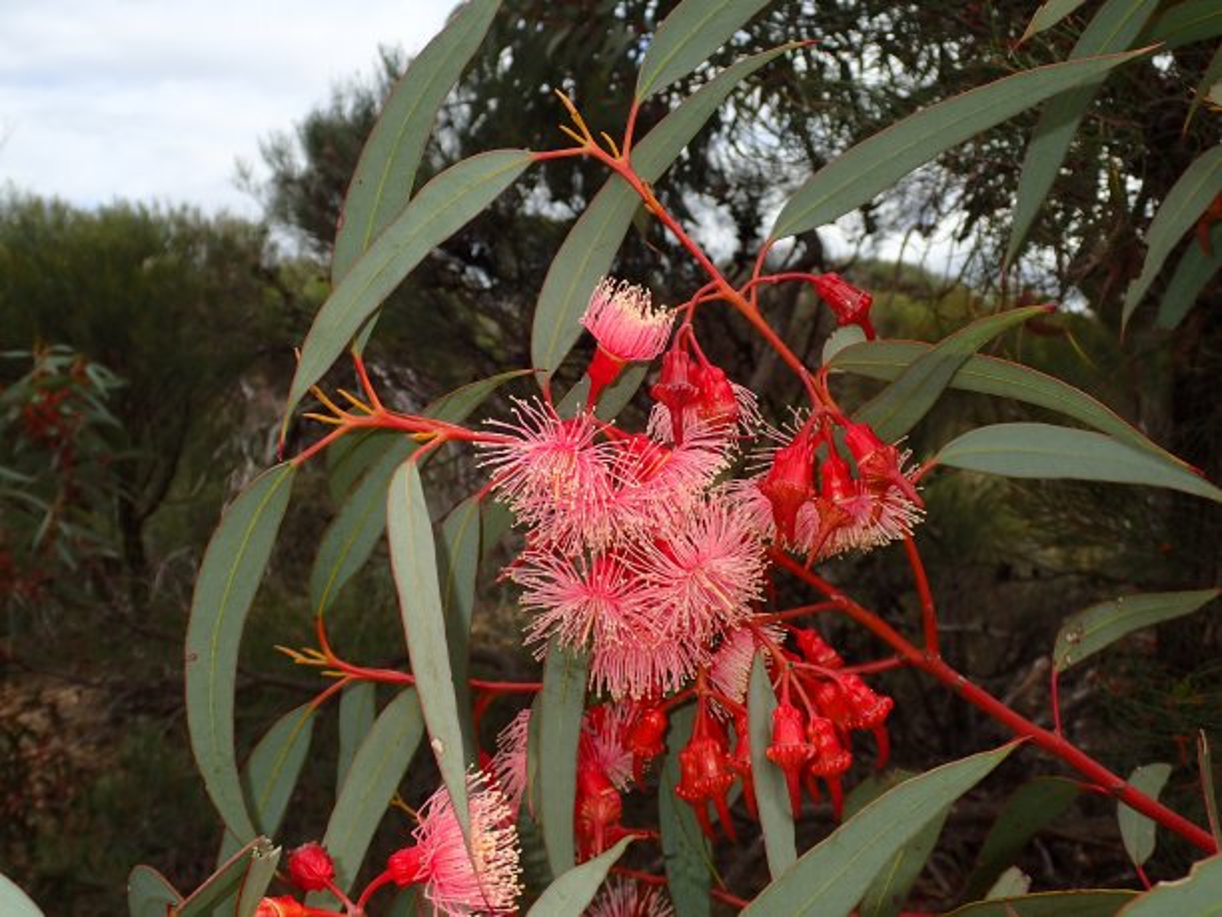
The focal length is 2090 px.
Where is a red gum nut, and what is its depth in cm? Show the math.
Pixel: (789, 750)
Edge pixels: (785, 704), (795, 818)
Size in pixels = √((795 - 785)² + (818 - 704)²) = 114 px
Actual size ≈ 3.0 cm
Depth = focal length · actual size / size in pixels = 2090 · 3.0 / 114 = 55.0 cm
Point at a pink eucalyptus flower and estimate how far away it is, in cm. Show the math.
Pixel: (623, 330)
Edge pixels: (594, 402), (637, 286)
Size in pixels = √((637 - 594)² + (402 - 286)²) = 124 px
Actual size ≈ 3.4 cm
Depth = focal length · actual size / size in pixels = 2090 · 3.4 / 124 = 57.3 cm
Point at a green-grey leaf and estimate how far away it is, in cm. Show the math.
Pixel: (927, 140)
Edge pixels: (771, 232), (1139, 52)
Size in pixels = √((1139 - 771)² + (232 - 52)²) = 410 px
Actual size ≈ 11.7 cm
Depth = focal length · actual size / size in pixels = 2090 · 11.7 / 410 = 59.6 cm
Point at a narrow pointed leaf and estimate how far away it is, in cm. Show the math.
Pixel: (226, 628)
Edge pixels: (226, 824), (266, 472)
Size in pixels = √((266 - 226)² + (824 - 472)²) = 354 px
Actual size ≈ 9.9 cm
Depth = focal length · actual size / size in pixels = 2090 · 9.9 / 354 = 58.4 cm
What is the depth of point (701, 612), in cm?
55.7
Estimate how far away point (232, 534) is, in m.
0.58
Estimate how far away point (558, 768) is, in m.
0.57
